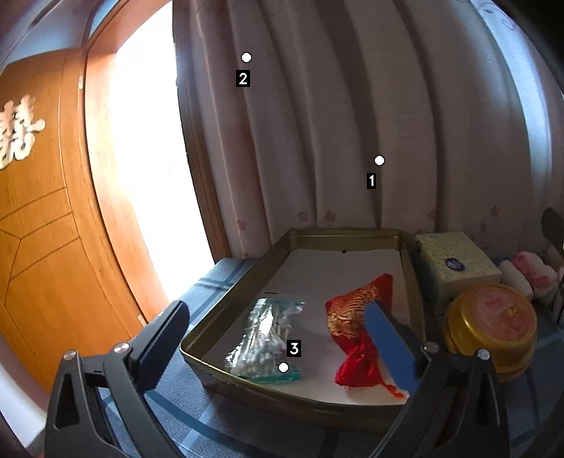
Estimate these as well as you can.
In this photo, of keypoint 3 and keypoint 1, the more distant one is keypoint 1.
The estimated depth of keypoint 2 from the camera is 0.221 metres.
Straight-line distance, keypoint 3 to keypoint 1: 0.271 metres.
